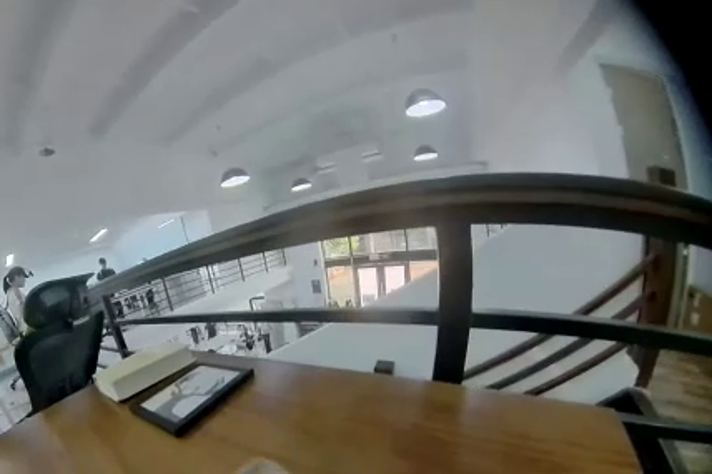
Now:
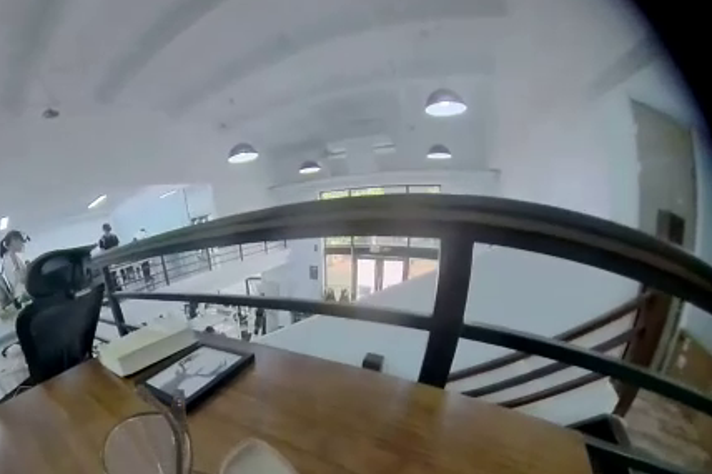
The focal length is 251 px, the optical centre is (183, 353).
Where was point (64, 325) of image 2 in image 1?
[64, 354]
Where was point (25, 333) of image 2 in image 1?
[24, 363]
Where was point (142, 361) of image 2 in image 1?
[137, 384]
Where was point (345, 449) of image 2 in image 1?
[359, 463]
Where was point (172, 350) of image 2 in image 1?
[168, 371]
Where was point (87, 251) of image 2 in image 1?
[83, 281]
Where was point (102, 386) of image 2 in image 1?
[100, 413]
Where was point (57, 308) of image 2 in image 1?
[56, 337]
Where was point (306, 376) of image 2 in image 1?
[311, 387]
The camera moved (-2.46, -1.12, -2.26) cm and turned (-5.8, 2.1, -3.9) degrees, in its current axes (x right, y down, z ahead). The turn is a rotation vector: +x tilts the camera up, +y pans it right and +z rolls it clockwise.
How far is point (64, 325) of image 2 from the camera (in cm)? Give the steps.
Match in image 1: (64, 354)
Lens distortion: too large to triangulate
Depth by eye ≈ 91.2 cm
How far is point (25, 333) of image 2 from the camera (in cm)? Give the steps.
Match in image 1: (24, 363)
Lens distortion: too large to triangulate
Depth by eye ≈ 72.0 cm
